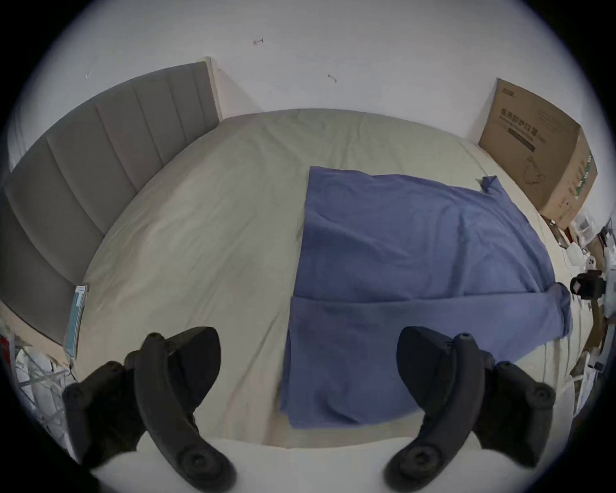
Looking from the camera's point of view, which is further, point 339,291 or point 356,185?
point 356,185

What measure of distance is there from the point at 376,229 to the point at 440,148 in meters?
0.535

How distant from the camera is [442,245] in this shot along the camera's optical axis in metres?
0.228

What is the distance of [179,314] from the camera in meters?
0.178

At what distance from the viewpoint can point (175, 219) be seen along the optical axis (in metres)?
0.278

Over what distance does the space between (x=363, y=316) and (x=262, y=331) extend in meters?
0.104

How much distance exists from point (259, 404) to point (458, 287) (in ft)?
0.888

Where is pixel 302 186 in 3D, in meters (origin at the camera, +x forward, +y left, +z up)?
(0.308, 0.010, 0.106)

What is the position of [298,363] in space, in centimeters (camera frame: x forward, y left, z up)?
(15.0, 0.9, -10.9)

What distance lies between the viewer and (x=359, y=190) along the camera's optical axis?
0.300 meters

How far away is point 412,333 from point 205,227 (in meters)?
0.293

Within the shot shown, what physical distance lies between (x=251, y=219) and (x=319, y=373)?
222mm

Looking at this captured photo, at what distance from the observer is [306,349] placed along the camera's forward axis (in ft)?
0.518

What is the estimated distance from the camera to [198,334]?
0.227 ft

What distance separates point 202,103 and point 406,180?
870 millimetres

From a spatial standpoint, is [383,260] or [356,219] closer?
[383,260]

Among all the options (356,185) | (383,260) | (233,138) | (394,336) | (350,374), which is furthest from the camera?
(233,138)

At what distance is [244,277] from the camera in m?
0.208

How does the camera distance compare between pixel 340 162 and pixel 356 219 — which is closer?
pixel 356 219

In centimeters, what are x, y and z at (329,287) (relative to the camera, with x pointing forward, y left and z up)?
(19.7, -2.4, -4.4)

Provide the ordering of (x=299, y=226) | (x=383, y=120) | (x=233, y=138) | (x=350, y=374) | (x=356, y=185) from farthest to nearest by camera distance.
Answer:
(x=383, y=120) → (x=233, y=138) → (x=356, y=185) → (x=299, y=226) → (x=350, y=374)

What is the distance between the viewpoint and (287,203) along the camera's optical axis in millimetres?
283

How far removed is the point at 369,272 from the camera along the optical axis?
20.8 cm
